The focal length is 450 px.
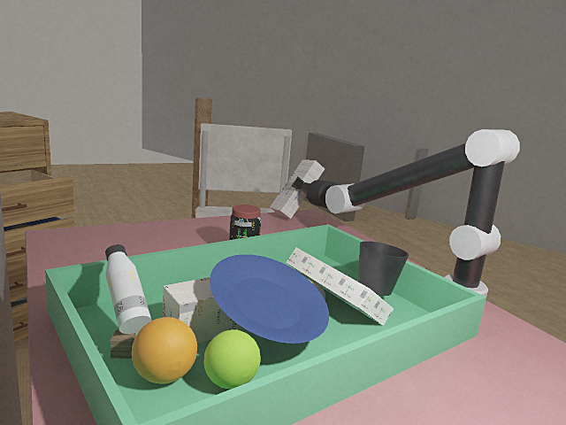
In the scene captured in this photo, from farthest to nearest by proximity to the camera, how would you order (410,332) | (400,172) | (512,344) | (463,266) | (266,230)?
(266,230) > (400,172) > (463,266) > (512,344) > (410,332)

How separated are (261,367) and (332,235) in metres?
0.46

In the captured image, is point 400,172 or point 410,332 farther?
point 400,172

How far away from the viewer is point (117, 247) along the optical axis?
693 millimetres

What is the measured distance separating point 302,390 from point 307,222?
0.79 metres

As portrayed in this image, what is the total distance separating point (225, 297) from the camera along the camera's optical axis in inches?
25.44

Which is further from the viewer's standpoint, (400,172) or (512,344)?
(400,172)

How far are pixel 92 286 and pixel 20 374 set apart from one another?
1133mm

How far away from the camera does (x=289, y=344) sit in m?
0.70

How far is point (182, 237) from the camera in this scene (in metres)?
1.10

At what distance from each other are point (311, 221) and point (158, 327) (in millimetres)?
795

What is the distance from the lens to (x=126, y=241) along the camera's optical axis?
104.9 centimetres

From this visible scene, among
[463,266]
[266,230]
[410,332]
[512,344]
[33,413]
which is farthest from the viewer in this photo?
[266,230]

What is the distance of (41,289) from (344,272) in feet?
1.94

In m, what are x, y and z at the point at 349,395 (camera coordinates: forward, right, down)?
(0.601, 0.089, 0.243)

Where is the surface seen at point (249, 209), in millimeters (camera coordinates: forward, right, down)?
(963, -71, -7)

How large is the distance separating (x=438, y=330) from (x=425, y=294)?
6.16 inches

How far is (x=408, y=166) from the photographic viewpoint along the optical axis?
0.94 meters

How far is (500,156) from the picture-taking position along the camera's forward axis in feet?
2.63

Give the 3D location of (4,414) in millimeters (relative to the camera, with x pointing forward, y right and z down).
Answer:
(724, -446, 324)

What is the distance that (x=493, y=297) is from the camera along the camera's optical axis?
2.56 meters

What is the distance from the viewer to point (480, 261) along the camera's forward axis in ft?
2.86

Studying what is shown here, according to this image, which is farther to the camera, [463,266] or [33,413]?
[463,266]
